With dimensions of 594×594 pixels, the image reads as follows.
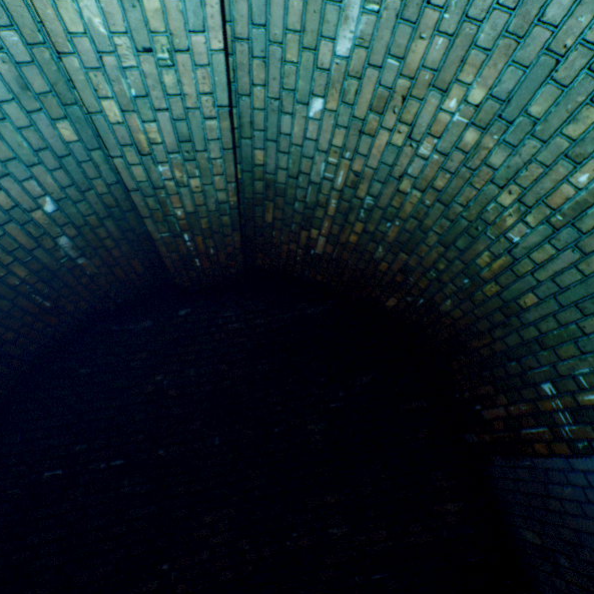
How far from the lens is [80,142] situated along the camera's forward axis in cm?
204

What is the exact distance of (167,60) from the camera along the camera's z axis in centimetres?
166

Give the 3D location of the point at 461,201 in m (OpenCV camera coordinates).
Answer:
(1.07, -0.62, 2.11)

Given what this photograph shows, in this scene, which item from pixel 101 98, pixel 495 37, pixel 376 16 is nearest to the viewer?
pixel 495 37

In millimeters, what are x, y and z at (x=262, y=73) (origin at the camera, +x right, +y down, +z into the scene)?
(-205, -1333, 1890)

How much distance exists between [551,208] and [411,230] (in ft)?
3.05

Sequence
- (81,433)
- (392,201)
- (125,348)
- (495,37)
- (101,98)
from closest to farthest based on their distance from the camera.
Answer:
(495,37) → (101,98) → (392,201) → (81,433) → (125,348)

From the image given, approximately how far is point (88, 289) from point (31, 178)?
135 centimetres

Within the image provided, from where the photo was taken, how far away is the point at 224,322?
3826mm

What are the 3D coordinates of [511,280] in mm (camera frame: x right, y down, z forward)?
(1433, -108, 2171)

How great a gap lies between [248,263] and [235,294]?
431 mm

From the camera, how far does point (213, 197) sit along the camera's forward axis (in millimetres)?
2621

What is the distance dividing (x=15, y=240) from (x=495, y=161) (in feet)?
10.5

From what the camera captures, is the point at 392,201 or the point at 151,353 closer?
the point at 392,201

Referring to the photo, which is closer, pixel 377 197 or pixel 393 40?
pixel 393 40

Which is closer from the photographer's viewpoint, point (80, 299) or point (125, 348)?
point (80, 299)

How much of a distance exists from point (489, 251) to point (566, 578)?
95.1 inches

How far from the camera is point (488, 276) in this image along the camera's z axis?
7.56 feet

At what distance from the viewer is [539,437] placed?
2.36 metres

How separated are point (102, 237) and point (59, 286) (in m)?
0.62

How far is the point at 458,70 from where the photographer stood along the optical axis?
5.25 feet

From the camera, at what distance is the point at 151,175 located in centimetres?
229

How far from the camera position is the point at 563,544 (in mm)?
2341
